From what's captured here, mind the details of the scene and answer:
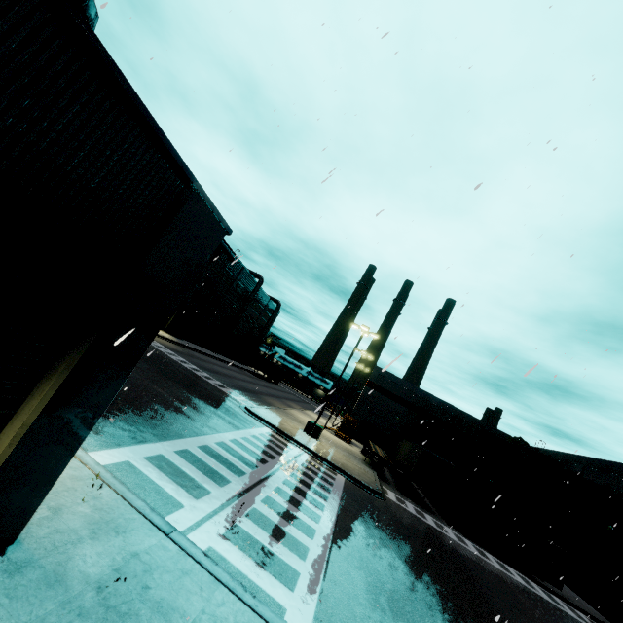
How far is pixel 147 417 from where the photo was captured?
11.0 metres

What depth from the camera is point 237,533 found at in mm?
7094

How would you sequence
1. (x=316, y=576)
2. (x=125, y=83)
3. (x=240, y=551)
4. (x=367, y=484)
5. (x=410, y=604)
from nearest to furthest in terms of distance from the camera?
(x=125, y=83), (x=240, y=551), (x=316, y=576), (x=410, y=604), (x=367, y=484)

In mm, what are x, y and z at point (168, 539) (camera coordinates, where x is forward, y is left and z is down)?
(5449, 2495, 3993)

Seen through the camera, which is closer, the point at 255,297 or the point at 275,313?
the point at 255,297

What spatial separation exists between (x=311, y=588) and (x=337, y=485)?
1015 centimetres

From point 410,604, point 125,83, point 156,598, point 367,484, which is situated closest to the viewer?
point 125,83

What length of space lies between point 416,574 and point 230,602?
896 cm

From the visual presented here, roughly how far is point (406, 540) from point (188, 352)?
29.2 meters

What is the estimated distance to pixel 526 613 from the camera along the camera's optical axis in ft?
44.1

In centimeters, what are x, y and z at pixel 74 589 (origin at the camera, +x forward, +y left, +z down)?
(378, 288, 337)

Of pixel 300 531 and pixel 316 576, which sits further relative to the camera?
pixel 300 531

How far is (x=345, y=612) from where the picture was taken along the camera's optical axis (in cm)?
669

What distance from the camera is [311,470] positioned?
16.3 metres

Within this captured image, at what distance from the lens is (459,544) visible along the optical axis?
19109mm

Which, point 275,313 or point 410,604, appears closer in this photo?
point 410,604

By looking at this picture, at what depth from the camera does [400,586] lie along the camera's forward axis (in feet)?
30.6

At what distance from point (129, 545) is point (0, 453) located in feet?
8.94

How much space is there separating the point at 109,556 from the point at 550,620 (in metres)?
20.3

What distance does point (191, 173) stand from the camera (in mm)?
3703

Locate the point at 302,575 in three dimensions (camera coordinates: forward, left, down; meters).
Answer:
(7.11, 0.21, 6.03)

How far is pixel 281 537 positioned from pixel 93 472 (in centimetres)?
496

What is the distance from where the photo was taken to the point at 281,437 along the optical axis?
20094 millimetres
